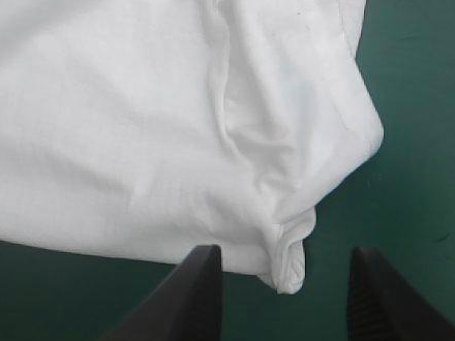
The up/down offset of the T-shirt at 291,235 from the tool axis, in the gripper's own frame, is 5.5cm down.
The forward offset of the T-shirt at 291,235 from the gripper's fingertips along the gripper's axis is 11.7cm.
